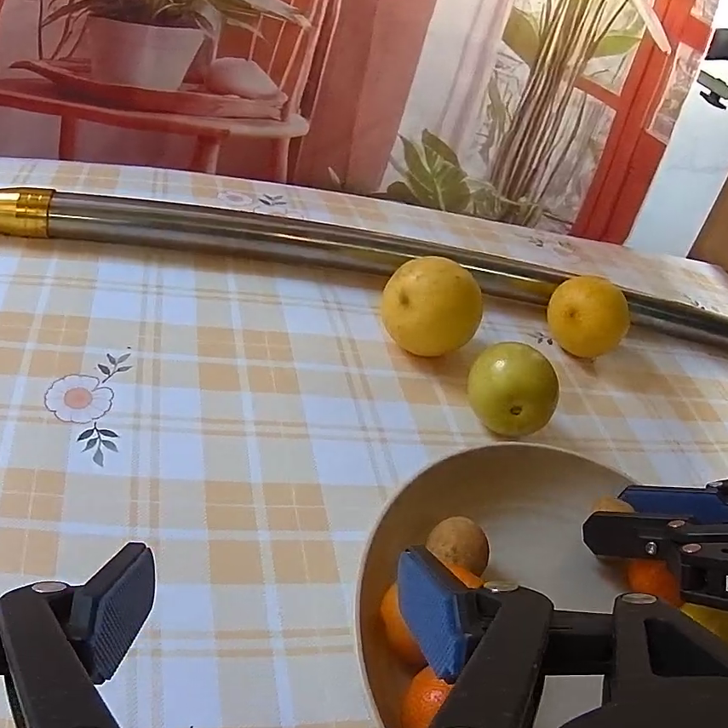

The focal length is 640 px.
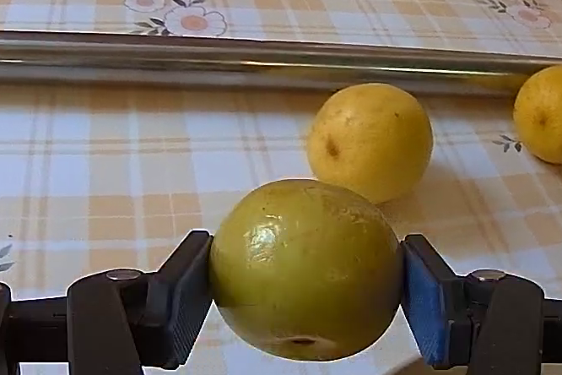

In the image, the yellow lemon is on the right.
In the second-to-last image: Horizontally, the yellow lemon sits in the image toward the right.
